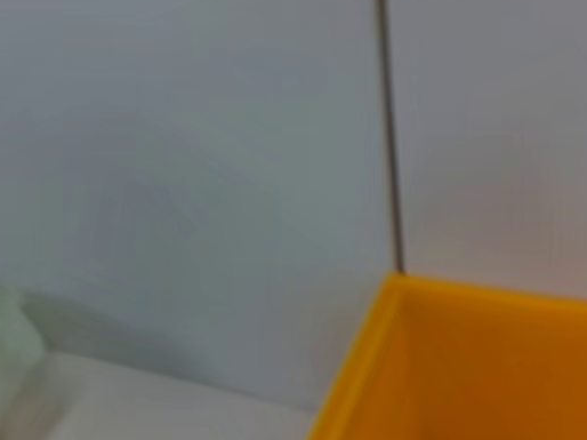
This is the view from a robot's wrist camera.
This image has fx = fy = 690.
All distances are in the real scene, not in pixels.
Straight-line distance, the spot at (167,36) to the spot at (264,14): 5.8 centimeters.
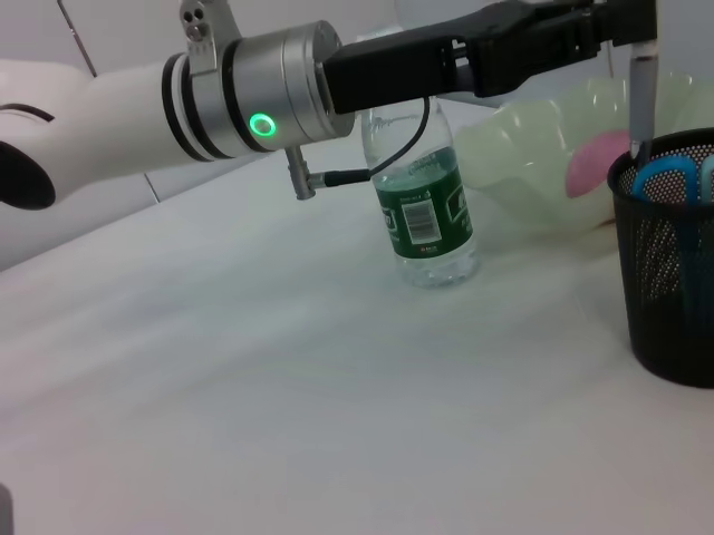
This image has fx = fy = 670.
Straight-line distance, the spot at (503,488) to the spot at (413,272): 20.0 centimeters.
